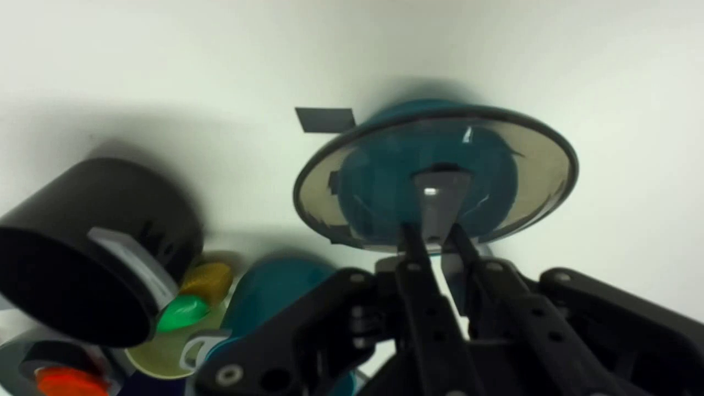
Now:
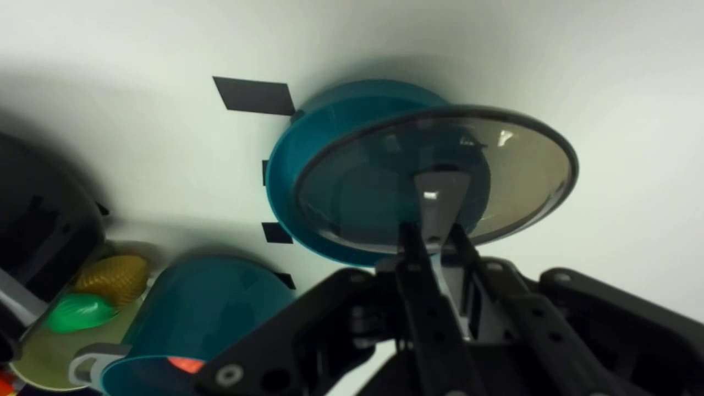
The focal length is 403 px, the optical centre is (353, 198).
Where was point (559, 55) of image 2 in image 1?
[563, 69]
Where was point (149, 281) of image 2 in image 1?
[231, 288]
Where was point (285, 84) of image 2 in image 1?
[350, 109]
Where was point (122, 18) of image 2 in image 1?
[230, 70]
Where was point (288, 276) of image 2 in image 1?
hidden
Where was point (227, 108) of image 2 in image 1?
[305, 131]
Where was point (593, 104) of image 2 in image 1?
[597, 104]
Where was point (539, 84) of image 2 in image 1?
[551, 93]
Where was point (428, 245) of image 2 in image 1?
moved
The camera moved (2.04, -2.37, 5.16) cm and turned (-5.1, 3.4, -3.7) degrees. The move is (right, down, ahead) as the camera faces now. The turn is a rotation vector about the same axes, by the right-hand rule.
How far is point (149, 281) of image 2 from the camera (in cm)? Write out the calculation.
Match in image 1: (231, 288)
Lens distortion: small
With the camera's turn undone = (231, 288) rotated by (5.1, -3.4, 3.7) degrees = (202, 244)
Disparity in x = 202 - 149 = 53 px
Pixels from centre = 202 - 353 = -151 px
Depth = (focal length * move right - pixels from centre * move ahead) / disparity = (403 * 2.04 - (-151) * 5.16) / 53 = (822.12 - (-779.16)) / 53 = 1601.28 / 53 = 30.2 cm
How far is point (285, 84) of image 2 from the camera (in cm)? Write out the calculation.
Match in image 1: (350, 109)
Lens distortion: small
With the camera's turn undone = (350, 109) rotated by (5.1, -3.4, 3.7) degrees = (333, 70)
Disparity in x = 333 - 285 = 48 px
Pixels from centre = 333 - 353 = -20 px
Depth = (focal length * move right - pixels from centre * move ahead) / disparity = (403 * 2.04 - (-20) * 5.16) / 48 = (822.12 - (-103.2)) / 48 = 925.32 / 48 = 19.3 cm
